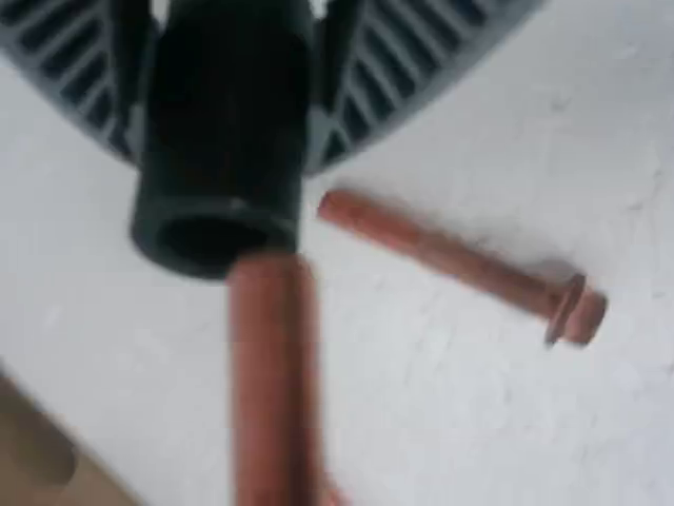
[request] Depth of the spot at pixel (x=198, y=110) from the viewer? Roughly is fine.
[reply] approx. 8 centimetres
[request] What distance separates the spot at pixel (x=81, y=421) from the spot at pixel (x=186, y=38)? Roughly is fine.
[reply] approx. 18 centimetres
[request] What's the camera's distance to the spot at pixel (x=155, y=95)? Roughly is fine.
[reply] approx. 8 centimetres
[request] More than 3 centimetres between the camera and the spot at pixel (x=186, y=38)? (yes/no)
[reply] yes
